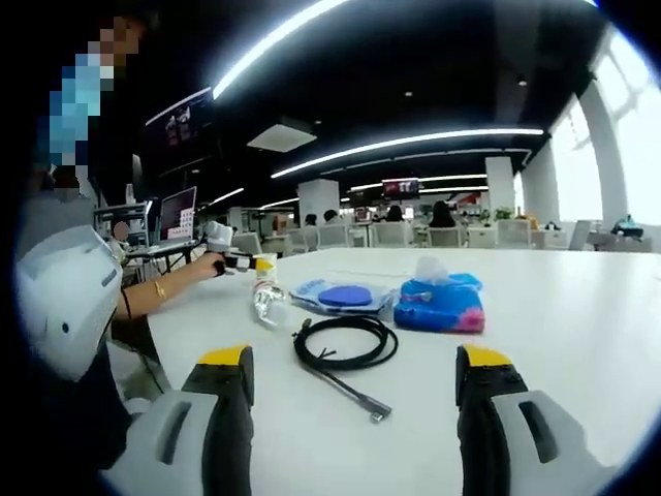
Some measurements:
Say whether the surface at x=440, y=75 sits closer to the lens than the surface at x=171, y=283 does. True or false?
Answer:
false
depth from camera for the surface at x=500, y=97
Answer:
roughly 2.087 m
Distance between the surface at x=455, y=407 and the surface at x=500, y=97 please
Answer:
roughly 3.873 m
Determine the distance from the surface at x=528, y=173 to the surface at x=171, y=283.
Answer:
roughly 5.309 m
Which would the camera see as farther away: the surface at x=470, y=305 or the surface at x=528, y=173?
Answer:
the surface at x=528, y=173
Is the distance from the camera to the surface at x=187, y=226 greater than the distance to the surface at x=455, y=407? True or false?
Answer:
true
